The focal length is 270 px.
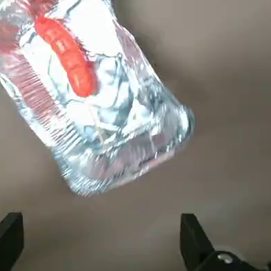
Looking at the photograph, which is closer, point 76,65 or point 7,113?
point 76,65

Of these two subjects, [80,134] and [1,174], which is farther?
[1,174]

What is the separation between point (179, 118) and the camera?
0.29 meters

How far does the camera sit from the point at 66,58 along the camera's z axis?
0.964ft

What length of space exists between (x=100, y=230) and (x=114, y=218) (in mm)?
30

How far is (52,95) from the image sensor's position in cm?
30.8

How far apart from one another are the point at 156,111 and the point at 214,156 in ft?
0.33

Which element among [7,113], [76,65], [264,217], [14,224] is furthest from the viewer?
[264,217]

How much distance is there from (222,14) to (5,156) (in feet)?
1.06

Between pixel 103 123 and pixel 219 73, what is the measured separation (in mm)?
145

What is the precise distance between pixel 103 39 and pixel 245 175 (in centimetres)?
24.2

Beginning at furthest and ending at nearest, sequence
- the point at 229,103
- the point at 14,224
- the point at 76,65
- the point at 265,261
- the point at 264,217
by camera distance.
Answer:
the point at 265,261, the point at 264,217, the point at 229,103, the point at 76,65, the point at 14,224

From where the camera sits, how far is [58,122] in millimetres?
309

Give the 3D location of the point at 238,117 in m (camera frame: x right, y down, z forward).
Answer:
(0.121, -0.021, 0.324)

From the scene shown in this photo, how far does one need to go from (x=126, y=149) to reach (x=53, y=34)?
0.508 feet

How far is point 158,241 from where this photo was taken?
392mm

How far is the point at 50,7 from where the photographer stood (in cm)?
27.9

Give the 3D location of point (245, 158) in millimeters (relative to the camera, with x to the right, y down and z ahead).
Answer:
(136, 28, 341)

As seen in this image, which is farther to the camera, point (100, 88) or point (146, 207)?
point (146, 207)

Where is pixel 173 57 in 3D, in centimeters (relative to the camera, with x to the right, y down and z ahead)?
(4.3, -8.9, 30.5)

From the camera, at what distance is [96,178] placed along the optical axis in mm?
319

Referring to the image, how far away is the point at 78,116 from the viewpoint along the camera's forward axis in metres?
0.32

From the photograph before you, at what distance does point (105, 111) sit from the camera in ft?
1.04
